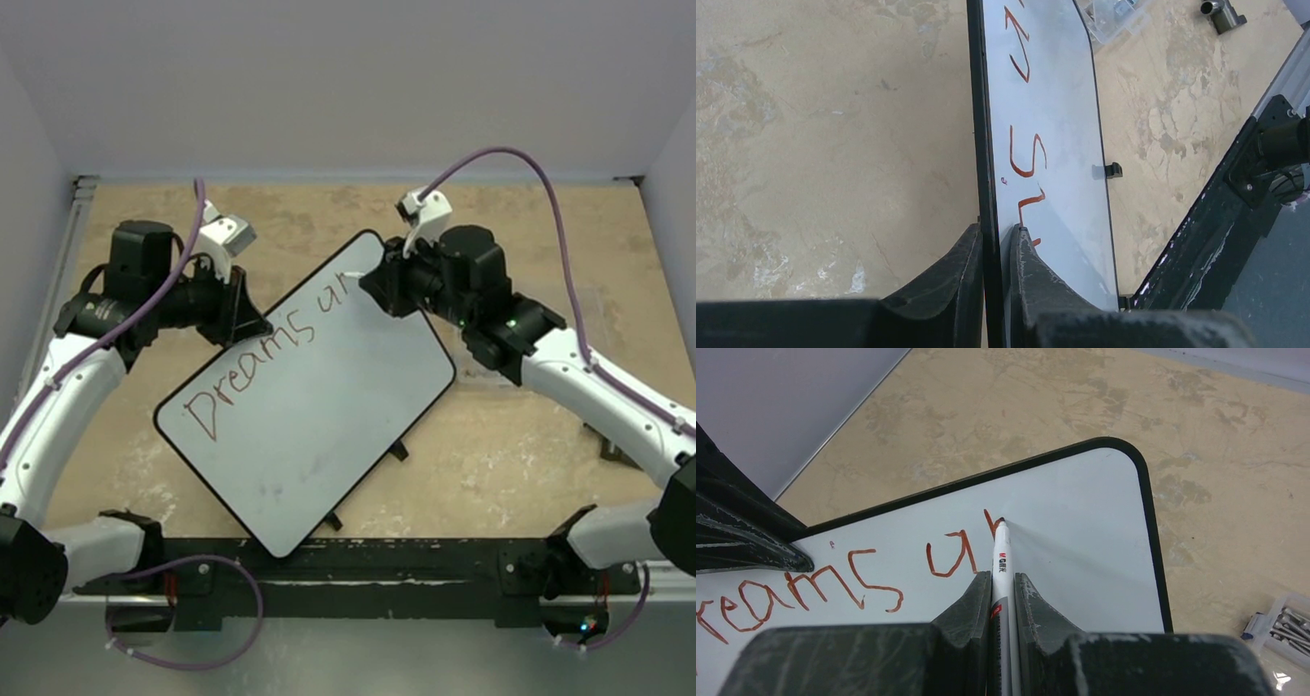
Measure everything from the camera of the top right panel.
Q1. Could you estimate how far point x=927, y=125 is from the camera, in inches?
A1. 14.3in

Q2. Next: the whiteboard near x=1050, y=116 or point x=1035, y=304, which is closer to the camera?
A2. point x=1035, y=304

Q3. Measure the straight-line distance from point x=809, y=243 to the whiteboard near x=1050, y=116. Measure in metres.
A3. 0.243m

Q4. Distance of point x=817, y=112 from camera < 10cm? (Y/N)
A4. N

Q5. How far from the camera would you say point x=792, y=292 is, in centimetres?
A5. 30.6cm

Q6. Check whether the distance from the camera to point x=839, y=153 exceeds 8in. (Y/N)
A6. Y

